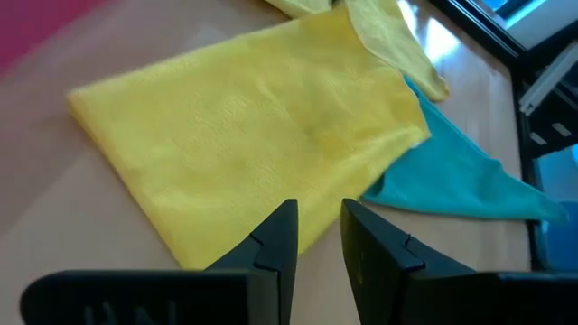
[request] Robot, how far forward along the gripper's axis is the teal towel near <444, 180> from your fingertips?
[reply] 0.213 meters.
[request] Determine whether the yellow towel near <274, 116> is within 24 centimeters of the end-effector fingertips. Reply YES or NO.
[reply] YES.
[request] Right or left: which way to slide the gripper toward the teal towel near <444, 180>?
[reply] Right.
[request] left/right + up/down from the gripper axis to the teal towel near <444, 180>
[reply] Right: 0.165 meters and down: 0.075 meters.
